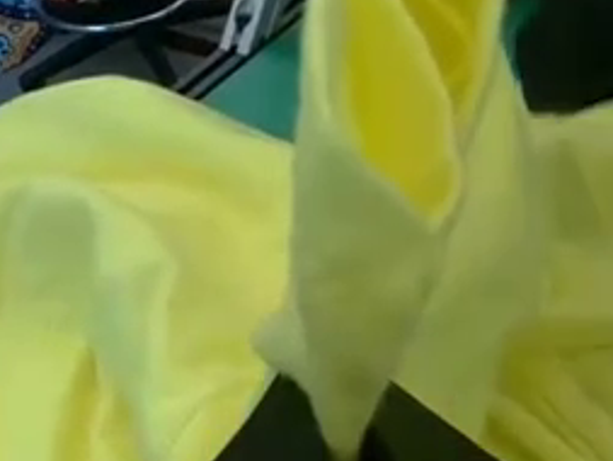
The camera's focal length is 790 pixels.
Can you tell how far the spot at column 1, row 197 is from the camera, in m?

About 0.263 m from the camera.

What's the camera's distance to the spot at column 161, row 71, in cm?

Maybe 196.0 cm.

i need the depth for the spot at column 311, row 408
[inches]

Depth: 3.5 in.

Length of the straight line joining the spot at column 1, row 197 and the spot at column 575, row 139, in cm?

It's about 20.7 cm.

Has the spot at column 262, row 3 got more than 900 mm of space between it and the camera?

No.

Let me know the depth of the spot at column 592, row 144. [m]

Maybe 0.297 m.

